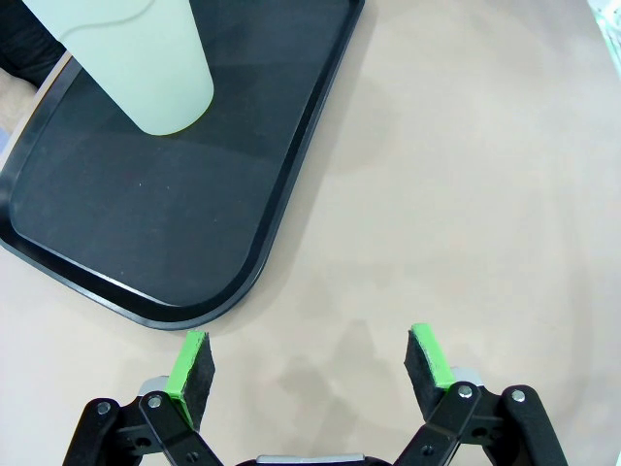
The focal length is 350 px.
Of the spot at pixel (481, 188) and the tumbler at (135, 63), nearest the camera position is the tumbler at (135, 63).
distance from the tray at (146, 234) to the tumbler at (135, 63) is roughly 106 millimetres
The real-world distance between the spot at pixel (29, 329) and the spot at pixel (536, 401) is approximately 299 millimetres.
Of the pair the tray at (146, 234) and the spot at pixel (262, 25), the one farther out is the spot at pixel (262, 25).
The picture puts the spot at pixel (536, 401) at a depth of 81 millimetres.
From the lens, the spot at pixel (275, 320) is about 192 millimetres away.
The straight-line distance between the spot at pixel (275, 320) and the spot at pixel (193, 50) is 169 millimetres.
